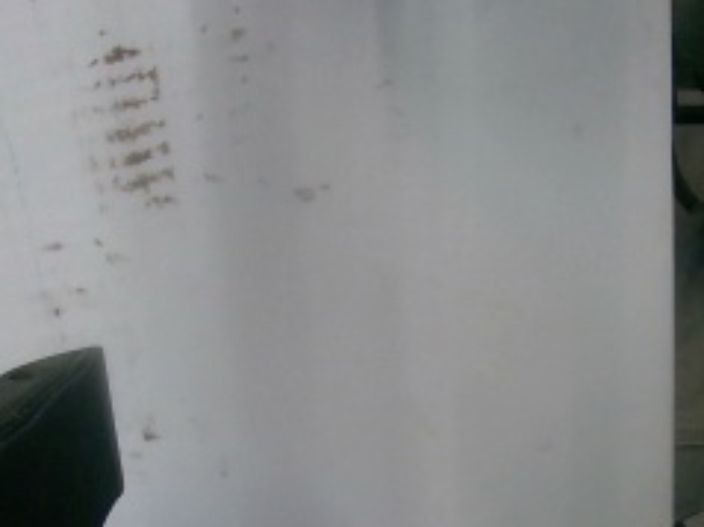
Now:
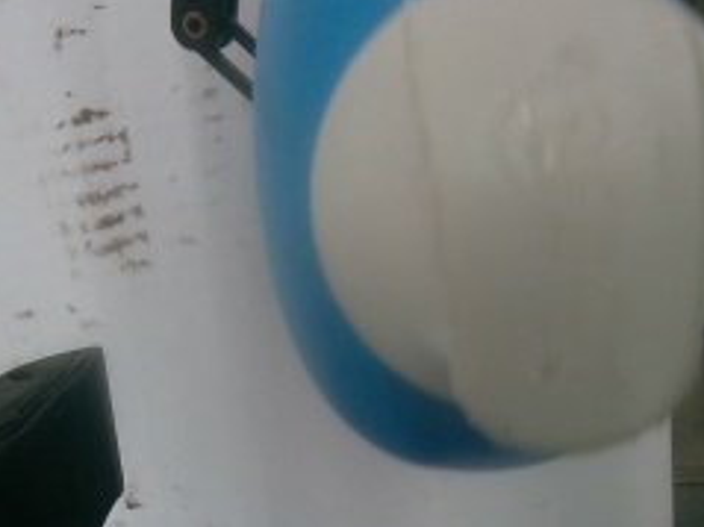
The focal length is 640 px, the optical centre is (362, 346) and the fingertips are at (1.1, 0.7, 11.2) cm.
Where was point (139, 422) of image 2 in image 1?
[159, 355]
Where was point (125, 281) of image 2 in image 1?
[150, 216]
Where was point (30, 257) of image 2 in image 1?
[60, 191]
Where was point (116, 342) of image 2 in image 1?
[139, 277]
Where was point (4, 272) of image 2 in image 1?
[35, 205]
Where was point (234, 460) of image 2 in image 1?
[247, 396]
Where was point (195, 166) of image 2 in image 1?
[221, 105]
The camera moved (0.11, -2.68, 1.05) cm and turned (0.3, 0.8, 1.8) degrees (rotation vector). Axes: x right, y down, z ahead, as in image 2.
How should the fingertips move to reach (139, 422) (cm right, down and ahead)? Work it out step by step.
Match in image 1: (159, 355)
Lens distortion: small
With the camera's turn undone = (159, 355) rotated by (-0.3, -0.8, -1.8) degrees = (150, 365)
Shift in y = 365 - 422 = -57 px
Pixels from centre = 365 - 346 = 19 px
Depth = (focal length * move down - pixels from centre * move ahead) / shift = (640 * (-2.68) - 19 * 1.05) / (-57) = (-1715.2 - 19.95) / (-57) = -1735.15 / (-57) = 30.4 cm
Right of the camera = (x - centre x) * depth / focal length = (139 - 362) * 30.4 / 640 = -10.6 cm
Down from the camera = (y - centre y) * depth / focal length = (422 - 346) * 30.4 / 640 = 3.6 cm
Offset = (right, down, depth) - fingertips = (-10.6, 3.6, 30.4) - (1.1, 0.7, 11.2) = (-11.7, 2.9, 19.2) cm
Between the fingers? no
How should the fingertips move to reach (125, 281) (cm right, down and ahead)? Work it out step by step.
Match in image 1: (150, 216)
Lens distortion: small
With the camera's turn undone = (150, 216) rotated by (-0.3, -0.8, -1.8) degrees = (136, 226)
Shift in y = 226 - 281 = -55 px
Pixels from centre = 226 - 346 = -120 px
Depth = (focal length * move down - pixels from centre * move ahead) / shift = (640 * (-2.68) - (-120) * 1.05) / (-55) = (-1715.2 - (-126)) / (-55) = -1589.2 / (-55) = 28.9 cm
Right of the camera = (x - centre x) * depth / focal length = (125 - 362) * 28.9 / 640 = -10.7 cm
Down from the camera = (y - centre y) * depth / focal length = (281 - 346) * 28.9 / 640 = -2.9 cm
Offset = (right, down, depth) - fingertips = (-10.7, -2.9, 28.9) - (1.1, 0.7, 11.2) = (-11.8, -3.6, 17.7) cm
Between the fingers? no
